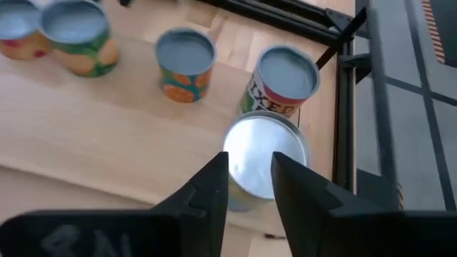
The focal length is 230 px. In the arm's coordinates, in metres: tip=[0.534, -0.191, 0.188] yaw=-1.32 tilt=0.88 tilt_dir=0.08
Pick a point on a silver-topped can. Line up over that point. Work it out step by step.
Silver-topped can: at (265, 156)
Spot straight below the gripper: (210, 215)
Offset right in the image ~ 0.025 m
Offset up in the image ~ 0.026 m
Image right, in the arm's axes = (cos(yaw), sin(yaw)) = (cos(-1.32), sin(-1.32)) = (0.248, -0.969)
Image up, in the arm's axes = (-sin(yaw), cos(yaw)) = (0.969, 0.248)
Move = offset right * image right + offset up * image up = 0.025 * (0.248, -0.969) + 0.026 * (0.969, 0.248) = (0.031, -0.018) m
Target = tip + move = (0.534, -0.191) + (0.031, -0.018) = (0.565, -0.209) m
Length of the move = sqrt(0.031**2 + (-0.018)**2) = 0.036 m
Lined up before moving (within 0.02 m)? 0.036 >= 0.02, so no
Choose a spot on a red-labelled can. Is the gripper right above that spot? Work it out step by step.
Red-labelled can: at (285, 80)
Spot straight below the gripper: (210, 215)
Offset right in the image ~ 0.057 m
Offset up in the image ~ 0.112 m
Image right, in the arm's axes = (cos(yaw), sin(yaw)) = (cos(-1.32), sin(-1.32)) = (0.248, -0.969)
Image up, in the arm's axes = (-sin(yaw), cos(yaw)) = (0.969, 0.248)
Move = offset right * image right + offset up * image up = 0.057 * (0.248, -0.969) + 0.112 * (0.969, 0.248) = (0.123, -0.027) m
Target = tip + move = (0.534, -0.191) + (0.123, -0.027) = (0.657, -0.218) m
Length of the move = sqrt(0.123**2 + (-0.027)**2) = 0.126 m
Lined up (within 0.02 m)? 0.126 >= 0.02, so no
